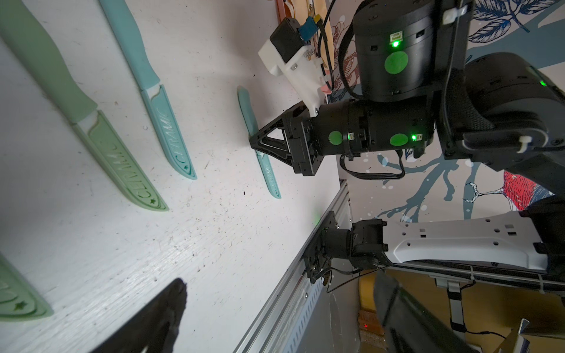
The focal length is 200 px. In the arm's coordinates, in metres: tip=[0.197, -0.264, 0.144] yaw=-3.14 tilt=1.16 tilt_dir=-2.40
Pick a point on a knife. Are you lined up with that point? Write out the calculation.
Knife: pixel (120, 18)
Spot straight below the gripper: (141, 256)
Gap right in the picture ≈ -0.042 m
Gap up in the picture ≈ 0.173 m
Picture right, in the arm's axes = (cos(yaw), sin(yaw)) = (cos(-3.14), sin(-3.14)) = (-1.000, -0.002)
Picture up, in the arm's axes = (-sin(yaw), cos(yaw)) = (0.002, -1.000)
Move = gap right × picture right + gap up × picture up = -0.042 × (-1.000, -0.002) + 0.173 × (0.002, -1.000) = (0.042, -0.173) m
Goal = tip + move = (0.197, -0.264) + (0.042, -0.173) = (0.239, -0.437) m
Length of the move = √(0.042² + (-0.173)²) = 0.178 m
Lined up (within 0.02 m)? 0.178 ≥ 0.02, so no
